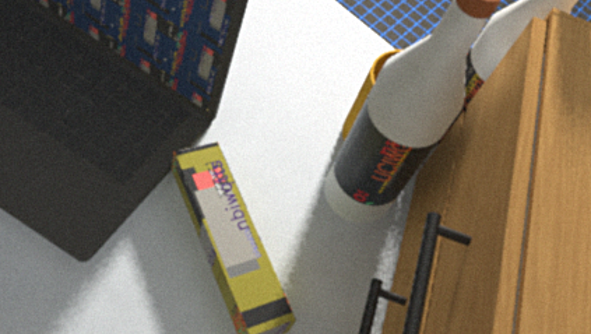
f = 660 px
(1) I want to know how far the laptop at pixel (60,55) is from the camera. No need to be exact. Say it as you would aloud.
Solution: twenty-eight inches
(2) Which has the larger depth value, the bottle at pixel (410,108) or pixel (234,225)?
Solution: pixel (234,225)
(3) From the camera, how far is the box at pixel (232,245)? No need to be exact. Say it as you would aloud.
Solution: twenty-four inches
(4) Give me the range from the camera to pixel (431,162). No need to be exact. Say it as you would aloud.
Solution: twenty-seven inches
